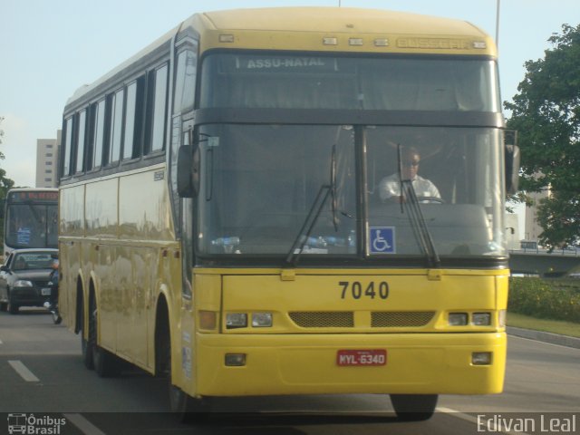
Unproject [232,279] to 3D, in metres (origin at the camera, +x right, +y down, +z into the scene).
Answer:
(-0.43, 0.47, 9.35)

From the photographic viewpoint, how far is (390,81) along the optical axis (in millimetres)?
9836

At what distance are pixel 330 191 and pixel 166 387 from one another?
17.4 ft

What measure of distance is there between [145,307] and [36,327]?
44.8ft

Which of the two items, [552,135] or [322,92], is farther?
[552,135]

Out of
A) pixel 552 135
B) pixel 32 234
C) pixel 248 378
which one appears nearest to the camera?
pixel 248 378

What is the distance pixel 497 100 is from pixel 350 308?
6.92ft

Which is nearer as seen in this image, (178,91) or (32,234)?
(178,91)

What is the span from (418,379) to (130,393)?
4821 mm

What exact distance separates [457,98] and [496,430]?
9.37ft

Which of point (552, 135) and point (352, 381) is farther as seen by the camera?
point (552, 135)

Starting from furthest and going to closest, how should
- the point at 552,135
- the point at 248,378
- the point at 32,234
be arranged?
the point at 552,135 > the point at 32,234 > the point at 248,378

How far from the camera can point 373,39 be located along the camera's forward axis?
9.91 metres

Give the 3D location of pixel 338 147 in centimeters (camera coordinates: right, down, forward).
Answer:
(38, -55, 962)

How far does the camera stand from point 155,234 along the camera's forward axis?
11.7 metres

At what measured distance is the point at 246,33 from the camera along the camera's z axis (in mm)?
9758

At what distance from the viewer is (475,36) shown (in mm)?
10047

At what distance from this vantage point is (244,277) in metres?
9.35

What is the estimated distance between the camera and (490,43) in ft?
33.1

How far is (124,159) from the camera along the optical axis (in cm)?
1366

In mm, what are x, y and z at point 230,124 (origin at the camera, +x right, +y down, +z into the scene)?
(-458, -716, 9555)

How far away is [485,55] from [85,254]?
771 centimetres

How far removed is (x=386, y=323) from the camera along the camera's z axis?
9.49 m
